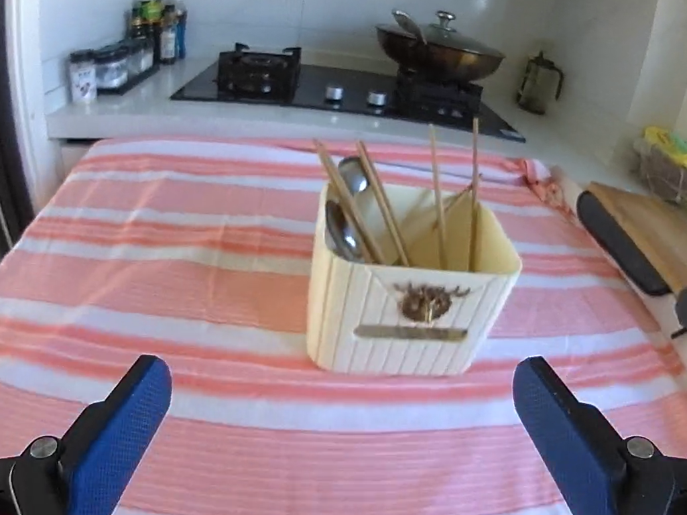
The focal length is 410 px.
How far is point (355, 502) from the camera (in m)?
0.250
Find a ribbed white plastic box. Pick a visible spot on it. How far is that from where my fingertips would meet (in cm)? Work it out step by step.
Where the fingertips would meet: at (338, 349), depth ≈ 13.1 cm
Ribbed white plastic box: at (393, 319), depth ≈ 30.8 cm
Ahead = object depth - fingertip depth = 30.8 - 13.1 = 17.7 cm
Right of the fingertips ≈ 4.2 cm
Down from the fingertips ≈ 2.4 cm
Straight-line distance = √(ahead² + right² + down²) = √(17.7² + 4.2² + 2.4²) = 18.3 cm
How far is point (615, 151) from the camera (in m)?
0.808
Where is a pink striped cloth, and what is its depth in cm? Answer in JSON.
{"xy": [396, 511], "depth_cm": 24.6}
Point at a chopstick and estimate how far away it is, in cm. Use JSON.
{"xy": [363, 155], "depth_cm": 37.6}
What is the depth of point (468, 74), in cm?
83.0
